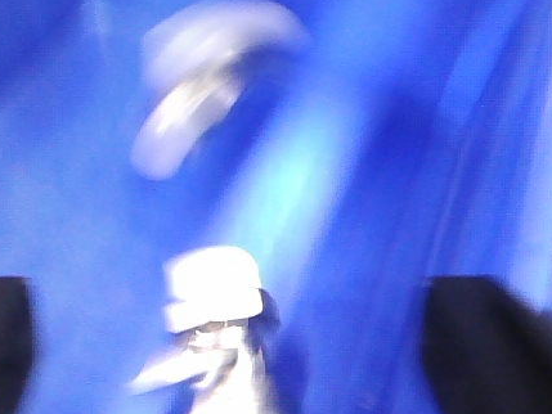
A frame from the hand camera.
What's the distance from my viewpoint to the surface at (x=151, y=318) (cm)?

The camera is 31.8 cm from the surface at (x=151, y=318).

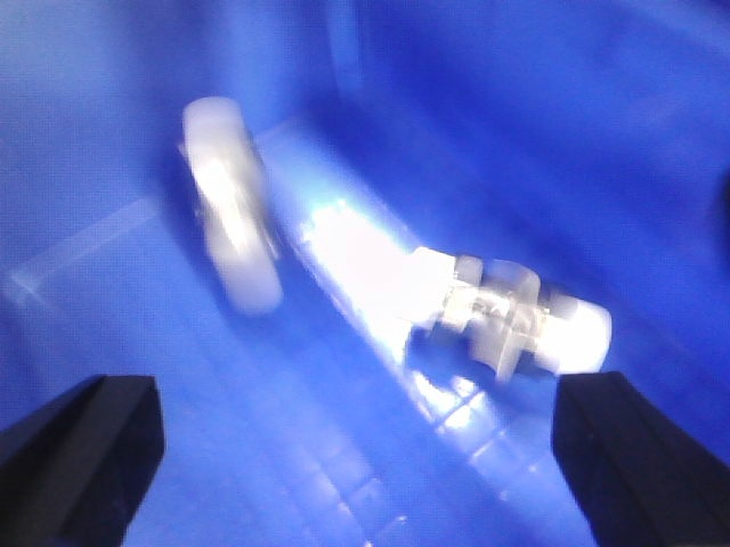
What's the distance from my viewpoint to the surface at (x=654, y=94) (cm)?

The camera is 23.2 cm from the surface at (x=654, y=94).

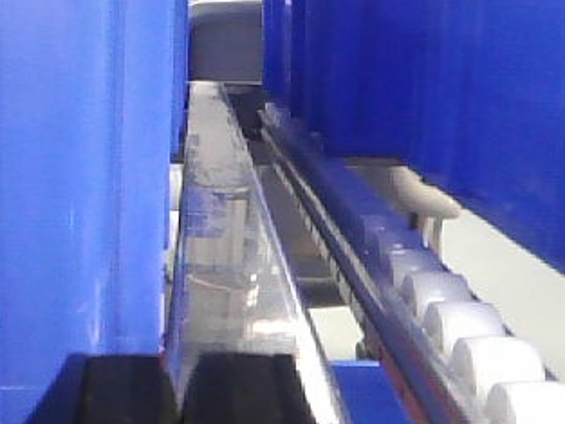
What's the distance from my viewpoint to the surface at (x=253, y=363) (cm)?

The camera is 10.5 cm from the surface at (x=253, y=363).

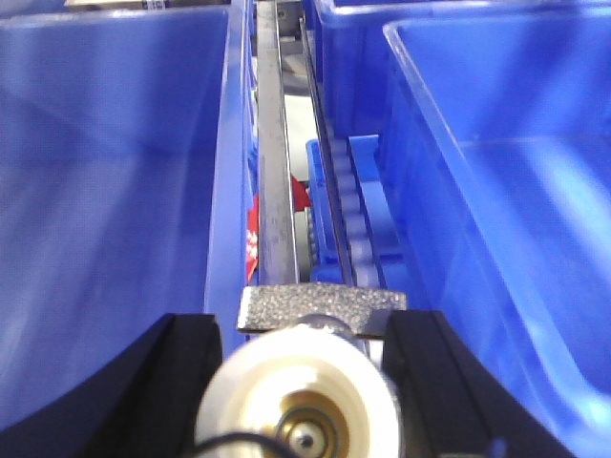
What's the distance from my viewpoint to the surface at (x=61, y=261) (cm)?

The camera is 45.9 cm from the surface at (x=61, y=261).

